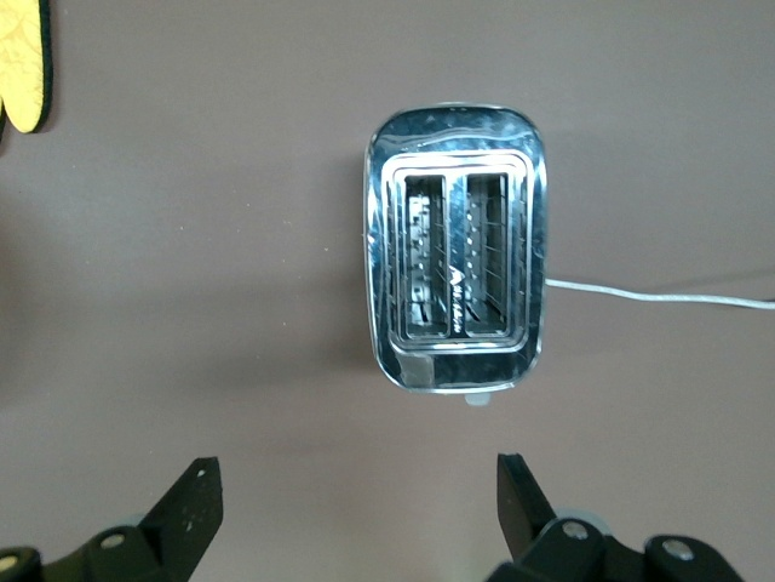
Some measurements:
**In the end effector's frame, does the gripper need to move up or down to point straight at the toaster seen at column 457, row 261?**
Move up.

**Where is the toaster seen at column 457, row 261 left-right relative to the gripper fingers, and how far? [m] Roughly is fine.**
Best guess: 0.07 meters right.

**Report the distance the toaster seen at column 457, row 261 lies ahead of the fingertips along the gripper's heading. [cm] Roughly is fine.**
Close to 25 centimeters.

